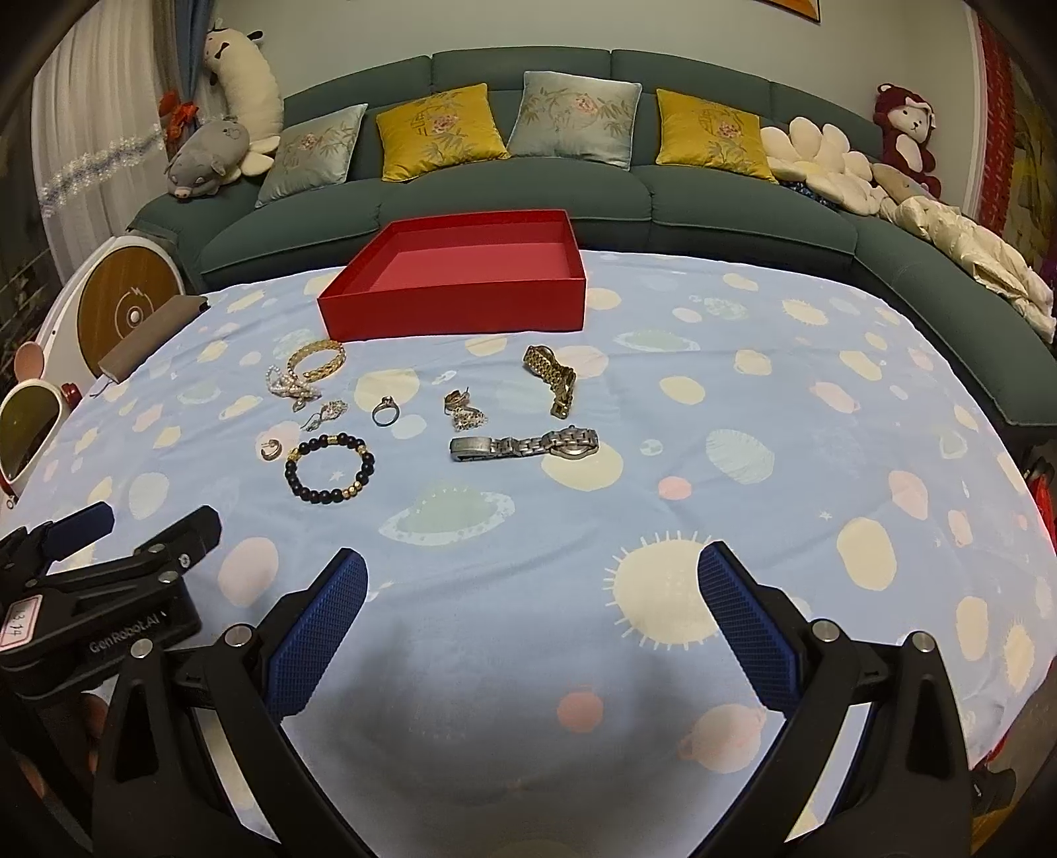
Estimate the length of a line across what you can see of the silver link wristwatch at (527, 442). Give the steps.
Physical size ≈ 9.1 cm
Endpoints: (449, 444), (599, 442)
Size in the image = √((599 − 449)² + (444 − 442)²) = 150 px
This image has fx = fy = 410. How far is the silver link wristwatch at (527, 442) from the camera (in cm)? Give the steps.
Depth = focal length × physical size ÷ size in the image = 410 × 9.1 ÷ 150 = 24.9 cm
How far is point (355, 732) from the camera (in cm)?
12.9
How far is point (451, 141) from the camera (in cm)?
106.2
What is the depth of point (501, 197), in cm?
89.3
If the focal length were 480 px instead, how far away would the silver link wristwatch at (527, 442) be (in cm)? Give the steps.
Depth = focal length × physical size ÷ size in the image = 480 × 9.1 ÷ 150 = 29.1 cm
